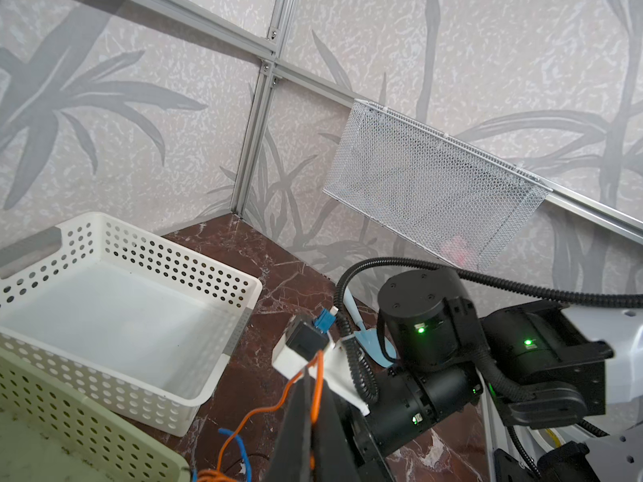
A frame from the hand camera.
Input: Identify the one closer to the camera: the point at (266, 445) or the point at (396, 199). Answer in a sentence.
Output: That's the point at (266, 445).
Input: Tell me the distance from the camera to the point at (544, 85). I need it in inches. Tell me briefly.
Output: 18.9 inches from the camera.
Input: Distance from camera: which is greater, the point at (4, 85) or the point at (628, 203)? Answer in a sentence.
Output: I think the point at (628, 203).
